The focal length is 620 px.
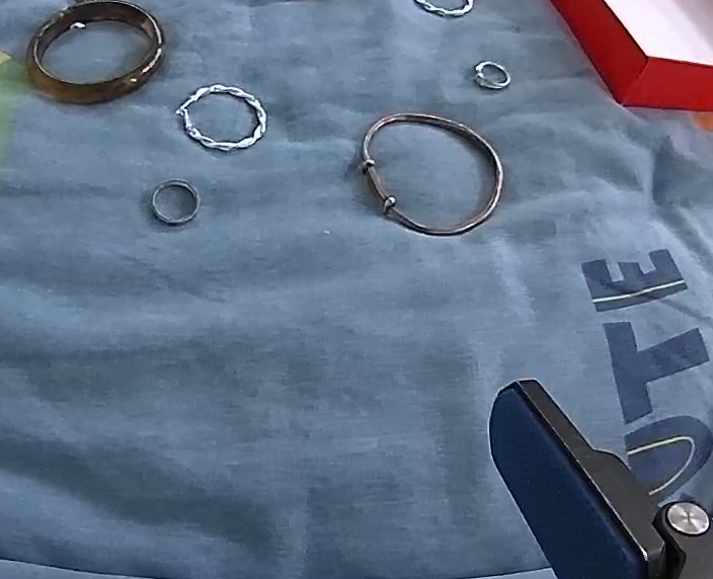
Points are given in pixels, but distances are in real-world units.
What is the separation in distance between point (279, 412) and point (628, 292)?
168 mm

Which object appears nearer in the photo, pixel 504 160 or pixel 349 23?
pixel 504 160

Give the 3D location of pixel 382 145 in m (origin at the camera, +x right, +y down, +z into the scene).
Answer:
(0.013, -0.067, 0.290)

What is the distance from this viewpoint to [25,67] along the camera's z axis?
0.277 metres

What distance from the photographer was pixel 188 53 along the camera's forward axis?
11.82 inches

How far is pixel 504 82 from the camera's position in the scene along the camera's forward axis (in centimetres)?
32.2

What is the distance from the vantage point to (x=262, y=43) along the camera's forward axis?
1.024ft

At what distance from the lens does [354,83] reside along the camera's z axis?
30.7 cm

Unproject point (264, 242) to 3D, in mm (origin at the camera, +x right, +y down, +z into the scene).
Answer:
(-38, -19, 254)

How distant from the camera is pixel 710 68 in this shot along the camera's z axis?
318mm

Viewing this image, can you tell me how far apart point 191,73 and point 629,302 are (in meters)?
0.241

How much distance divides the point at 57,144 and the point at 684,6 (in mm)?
485

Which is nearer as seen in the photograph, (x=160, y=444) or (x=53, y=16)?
(x=160, y=444)

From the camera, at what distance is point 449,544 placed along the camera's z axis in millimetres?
213

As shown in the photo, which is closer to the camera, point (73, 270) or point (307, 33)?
point (73, 270)

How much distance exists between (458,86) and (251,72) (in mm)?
109

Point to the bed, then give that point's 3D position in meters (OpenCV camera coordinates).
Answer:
(213, 342), at (-0.052, 0.020, 0.226)

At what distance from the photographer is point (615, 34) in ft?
1.061
